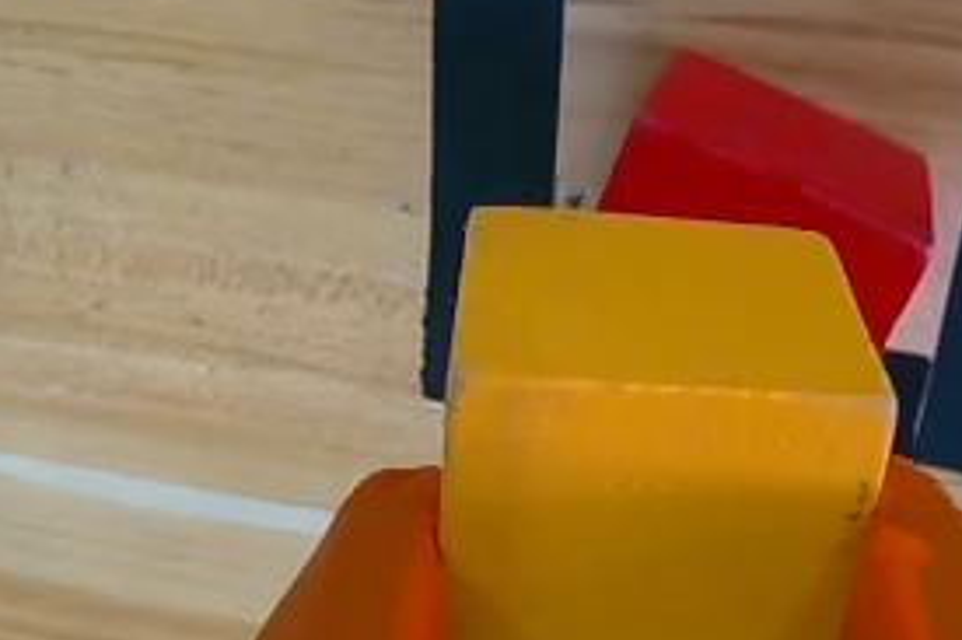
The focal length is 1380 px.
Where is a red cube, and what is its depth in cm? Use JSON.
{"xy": [771, 180], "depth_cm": 16.4}
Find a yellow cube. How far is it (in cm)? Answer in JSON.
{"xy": [655, 480], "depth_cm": 12.1}
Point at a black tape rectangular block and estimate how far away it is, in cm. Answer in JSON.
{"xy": [501, 54], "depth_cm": 20.4}
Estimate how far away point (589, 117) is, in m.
0.206
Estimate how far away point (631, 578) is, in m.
0.127
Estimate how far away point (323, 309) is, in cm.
23.1
